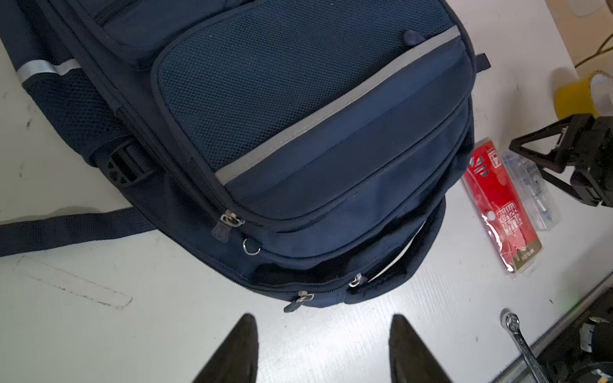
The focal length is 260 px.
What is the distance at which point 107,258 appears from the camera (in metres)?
0.249

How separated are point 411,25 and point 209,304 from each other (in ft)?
0.975

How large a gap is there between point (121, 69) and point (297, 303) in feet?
0.704

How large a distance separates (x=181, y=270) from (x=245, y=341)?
0.203 metres

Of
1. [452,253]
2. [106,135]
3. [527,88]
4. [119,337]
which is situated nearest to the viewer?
[106,135]

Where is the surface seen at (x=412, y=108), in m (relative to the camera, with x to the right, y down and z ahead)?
(0.083, -0.061, 0.196)

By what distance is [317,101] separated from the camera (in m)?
0.191

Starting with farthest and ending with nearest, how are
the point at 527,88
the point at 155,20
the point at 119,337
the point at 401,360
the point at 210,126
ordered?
the point at 527,88 → the point at 119,337 → the point at 155,20 → the point at 210,126 → the point at 401,360

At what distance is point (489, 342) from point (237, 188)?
362 millimetres

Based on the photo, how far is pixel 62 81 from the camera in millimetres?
223

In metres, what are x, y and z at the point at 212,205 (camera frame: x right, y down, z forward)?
(-0.068, 0.009, 0.197)

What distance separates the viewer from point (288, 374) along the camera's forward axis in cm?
26.7

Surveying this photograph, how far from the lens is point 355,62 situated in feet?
0.659

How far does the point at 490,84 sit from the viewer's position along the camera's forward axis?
1.264ft

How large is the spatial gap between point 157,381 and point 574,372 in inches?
19.54

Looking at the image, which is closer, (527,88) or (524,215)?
(524,215)

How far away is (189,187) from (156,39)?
0.347ft

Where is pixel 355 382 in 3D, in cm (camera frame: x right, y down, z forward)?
(5.2, 18.6, 27.9)

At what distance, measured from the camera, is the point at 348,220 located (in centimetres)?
20.0

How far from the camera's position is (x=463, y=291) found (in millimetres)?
323

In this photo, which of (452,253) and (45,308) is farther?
(452,253)

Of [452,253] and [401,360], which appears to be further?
[452,253]

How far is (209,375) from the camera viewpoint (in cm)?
7.1
